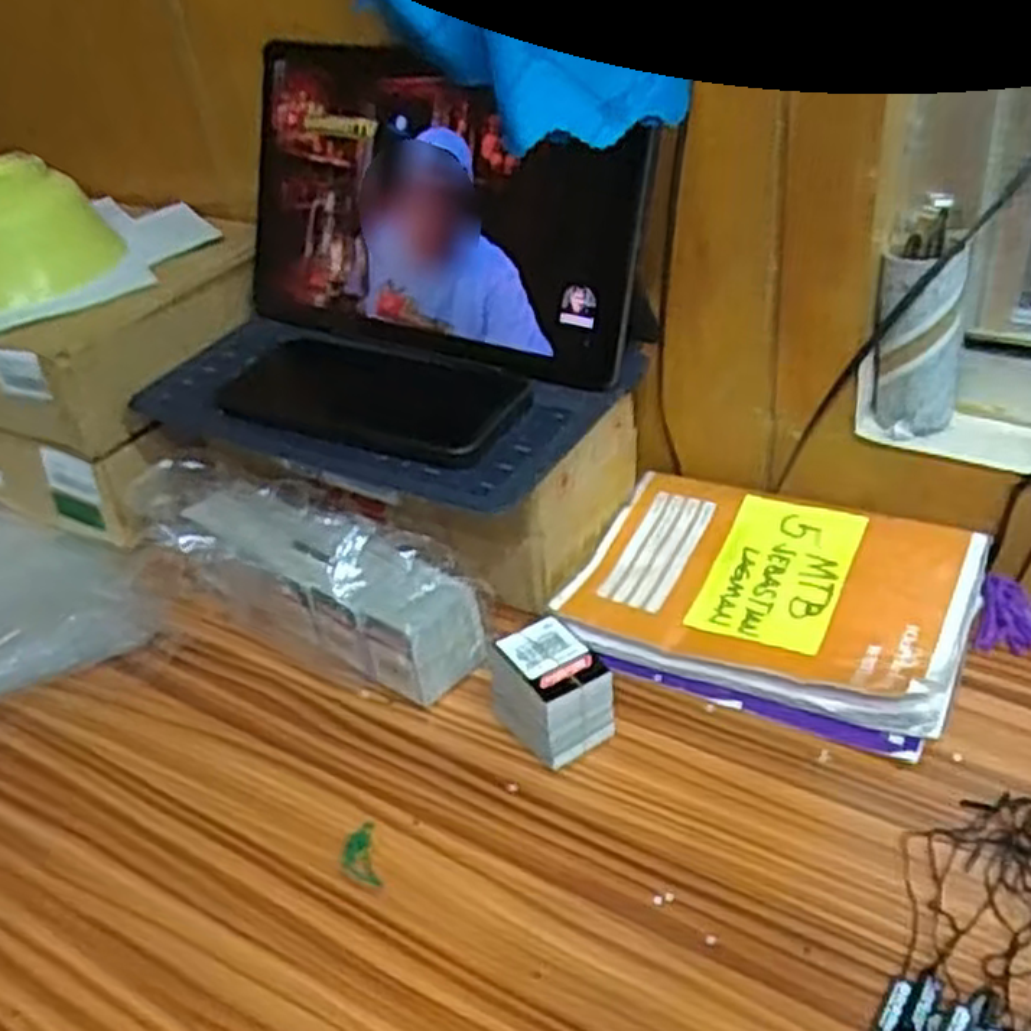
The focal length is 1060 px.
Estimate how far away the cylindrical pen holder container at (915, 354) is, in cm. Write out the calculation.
Opposite edges: (923, 259), (907, 436)
Real size ≈ 9.6 cm
Size in pixels = sqrt((923 - 907)^2 + (436 - 259)^2) = 178 px
Distance = focal length * real size / size in pixels = 1060 * 9.6 / 178 = 57.2 cm
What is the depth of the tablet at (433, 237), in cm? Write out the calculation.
Opposite edges: (260, 166), (639, 252)
Real size ≈ 22.8 cm
Size in pixels = sqrt((639 - 260)^2 + (252 - 166)^2) = 389 px
Distance = focal length * real size / size in pixels = 1060 * 22.8 / 389 = 62.1 cm
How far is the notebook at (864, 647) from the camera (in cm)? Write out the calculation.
Opposite edges: (554, 597), (960, 675)
Real size ≈ 22.8 cm
Size in pixels = sqrt((960 - 554)^2 + (675 - 597)^2) = 413 px
Distance = focal length * real size / size in pixels = 1060 * 22.8 / 413 = 58.5 cm
